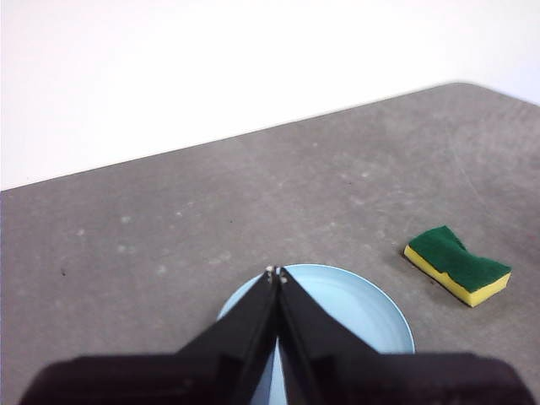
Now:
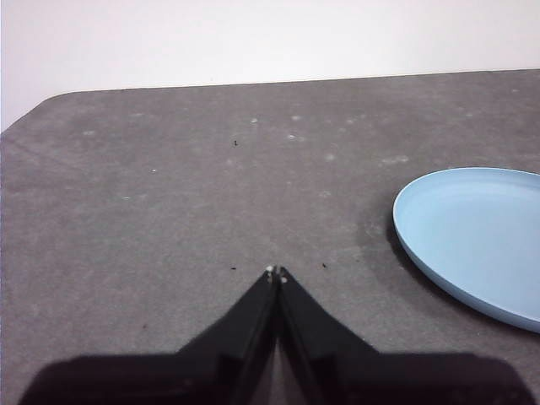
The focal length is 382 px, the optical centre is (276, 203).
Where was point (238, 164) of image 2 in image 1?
[67, 305]
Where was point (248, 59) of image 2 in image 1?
[64, 153]
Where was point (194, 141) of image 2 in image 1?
[15, 281]
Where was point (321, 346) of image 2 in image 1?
on the gripper
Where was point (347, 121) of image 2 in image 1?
[175, 215]
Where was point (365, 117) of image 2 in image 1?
[192, 207]
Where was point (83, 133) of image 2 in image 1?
out of view
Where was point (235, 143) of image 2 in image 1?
[62, 273]
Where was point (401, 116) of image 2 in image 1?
[223, 199]
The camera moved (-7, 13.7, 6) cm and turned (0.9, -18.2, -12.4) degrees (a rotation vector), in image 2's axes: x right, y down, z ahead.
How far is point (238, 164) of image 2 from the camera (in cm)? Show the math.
Same point in image 1: (67, 305)
Lens distortion: small
Without the rotation = (67, 305) rotated by (-0.9, 18.2, 12.4) degrees = (189, 269)
Disparity in y = 269 - 164 = 105 px
Pixels from centre = 269 - 203 = 66 px
Depth = (focal length · move down - pixels from centre · move ahead) / disparity = (382 · 13.7 - 66 · 6) / 105 = (5233.4 - 396) / 105 = 4837.4 / 105 = 46.1 cm
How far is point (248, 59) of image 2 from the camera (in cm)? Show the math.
Same point in image 1: (64, 153)
Lens distortion: small
Without the rotation = (64, 153) rotated by (-0.9, 18.2, 12.4) degrees = (215, 137)
Disparity in y = 137 - 59 = 78 px
Pixels from centre = 137 - 203 = -66 px
Depth = (focal length · move down - pixels from centre · move ahead) / disparity = (382 · 13.7 - (-66) · 6) / 78 = (5233.4 - (-396)) / 78 = 5629.4 / 78 = 72.2 cm
